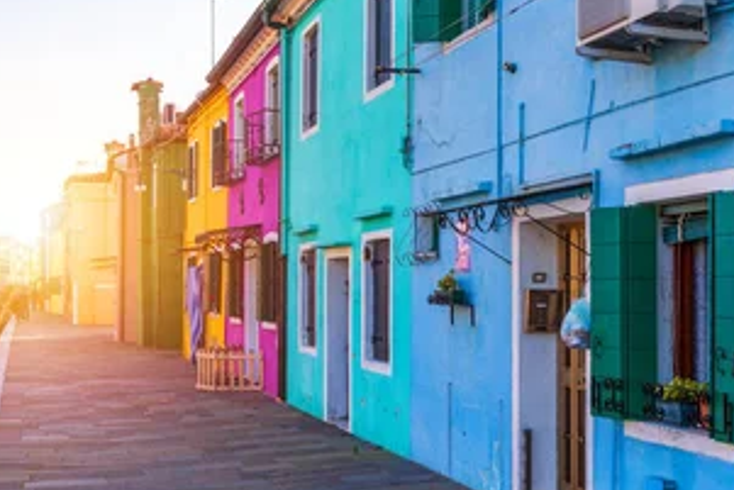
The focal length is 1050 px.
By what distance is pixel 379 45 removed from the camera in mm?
11853

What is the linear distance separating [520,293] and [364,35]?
5.02 meters

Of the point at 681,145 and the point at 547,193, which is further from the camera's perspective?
the point at 547,193

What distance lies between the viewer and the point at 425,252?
9987mm

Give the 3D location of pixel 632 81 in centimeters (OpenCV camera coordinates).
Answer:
(165, -102, 648)

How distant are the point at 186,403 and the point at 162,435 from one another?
3.27 metres

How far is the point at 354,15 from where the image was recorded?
12481 millimetres

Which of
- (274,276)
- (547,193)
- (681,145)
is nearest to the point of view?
(681,145)

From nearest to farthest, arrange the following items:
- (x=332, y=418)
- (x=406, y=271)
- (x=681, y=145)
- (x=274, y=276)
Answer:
(x=681, y=145)
(x=406, y=271)
(x=332, y=418)
(x=274, y=276)

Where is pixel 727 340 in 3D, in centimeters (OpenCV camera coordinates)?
(187, 49, 533)

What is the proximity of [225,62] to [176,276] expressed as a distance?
36.8 feet

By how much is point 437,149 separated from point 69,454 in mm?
5178

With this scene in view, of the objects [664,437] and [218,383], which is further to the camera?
[218,383]

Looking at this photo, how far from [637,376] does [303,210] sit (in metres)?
9.10

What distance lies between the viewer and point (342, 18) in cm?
1299

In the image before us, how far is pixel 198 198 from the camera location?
23.9 m

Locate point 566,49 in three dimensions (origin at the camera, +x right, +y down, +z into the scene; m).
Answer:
(1.39, -1.36, 7.29)

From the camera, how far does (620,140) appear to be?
21.6ft

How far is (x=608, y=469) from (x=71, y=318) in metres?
48.5

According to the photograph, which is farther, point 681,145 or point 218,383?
point 218,383

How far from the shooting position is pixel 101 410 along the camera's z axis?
15209 mm

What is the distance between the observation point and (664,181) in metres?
6.09

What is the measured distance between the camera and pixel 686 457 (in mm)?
5860
